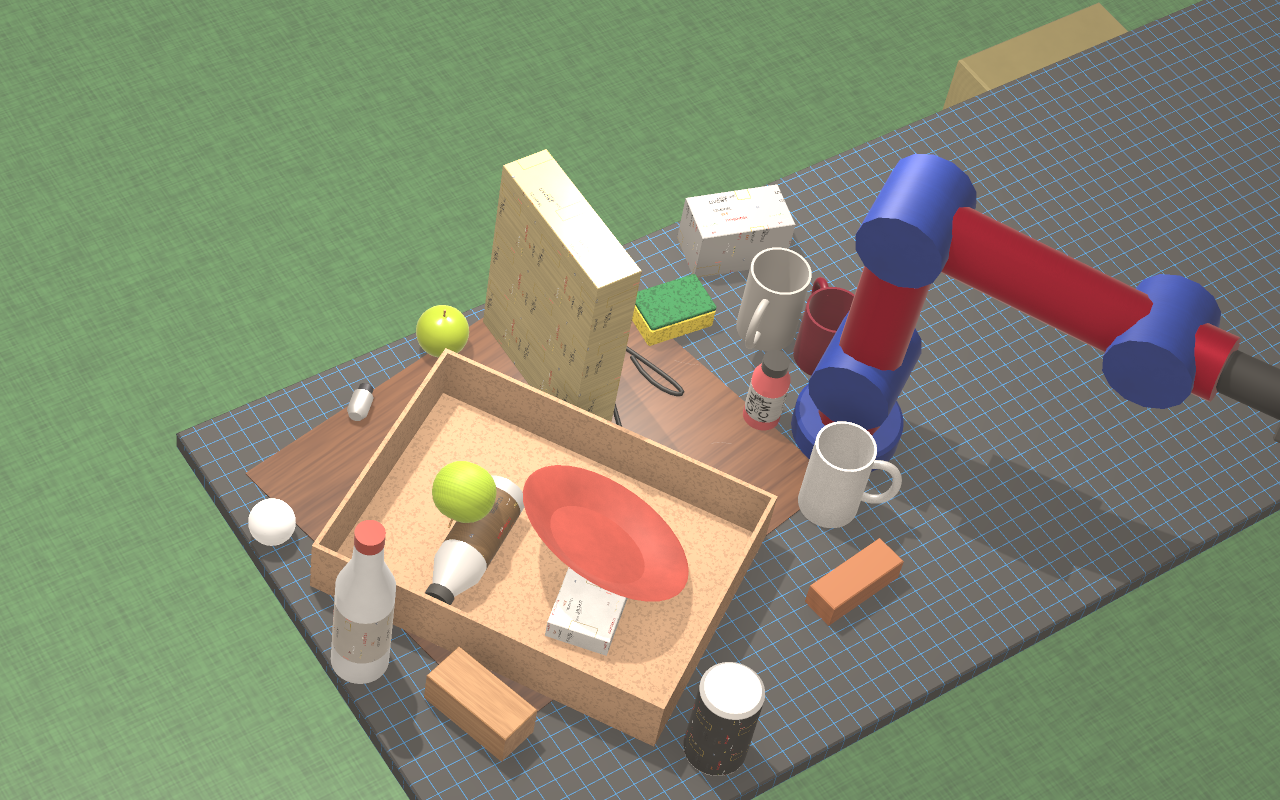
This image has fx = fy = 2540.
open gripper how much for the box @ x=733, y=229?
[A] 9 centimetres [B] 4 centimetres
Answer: [A] 9 centimetres
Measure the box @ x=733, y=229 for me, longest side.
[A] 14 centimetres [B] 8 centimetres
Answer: [A] 14 centimetres
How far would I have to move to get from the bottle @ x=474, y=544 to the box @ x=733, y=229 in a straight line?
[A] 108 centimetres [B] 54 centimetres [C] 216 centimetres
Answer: [B] 54 centimetres
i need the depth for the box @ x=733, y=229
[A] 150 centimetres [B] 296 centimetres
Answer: [B] 296 centimetres
